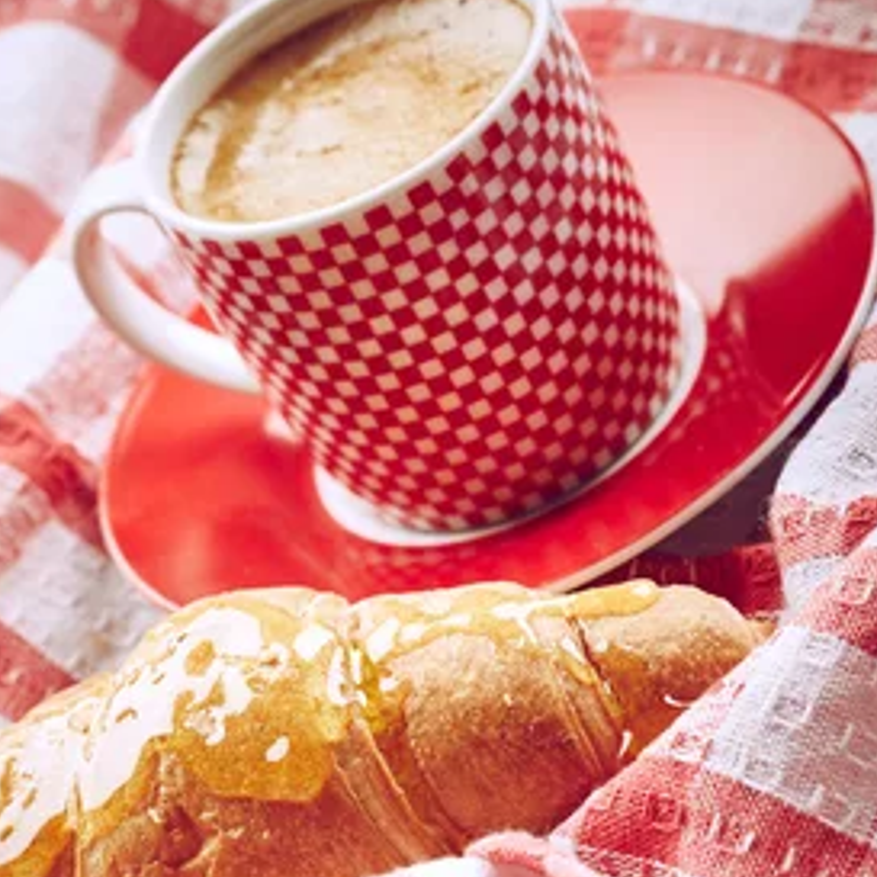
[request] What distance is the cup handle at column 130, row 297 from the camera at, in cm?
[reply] Roughly 51.0 cm from the viewpoint.
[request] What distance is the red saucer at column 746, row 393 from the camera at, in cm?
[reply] Roughly 47.7 cm from the viewpoint.
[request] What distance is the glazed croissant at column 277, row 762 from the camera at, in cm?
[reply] Roughly 43.5 cm from the viewpoint.
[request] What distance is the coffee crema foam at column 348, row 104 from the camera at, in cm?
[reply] Roughly 48.4 cm from the viewpoint.
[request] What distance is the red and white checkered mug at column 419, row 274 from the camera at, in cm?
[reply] Roughly 45.3 cm from the viewpoint.
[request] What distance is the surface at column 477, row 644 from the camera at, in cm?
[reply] Roughly 43.9 cm from the viewpoint.
